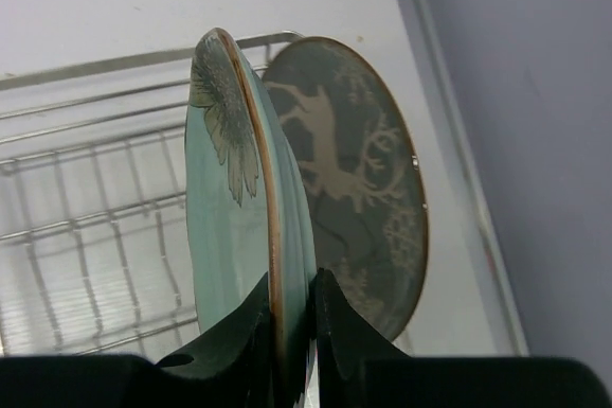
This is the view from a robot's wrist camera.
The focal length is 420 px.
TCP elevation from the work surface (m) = 0.250
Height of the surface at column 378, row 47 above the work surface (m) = 0.000
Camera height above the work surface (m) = 0.398
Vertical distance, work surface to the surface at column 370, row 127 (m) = 0.183
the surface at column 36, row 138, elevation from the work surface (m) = 0.000
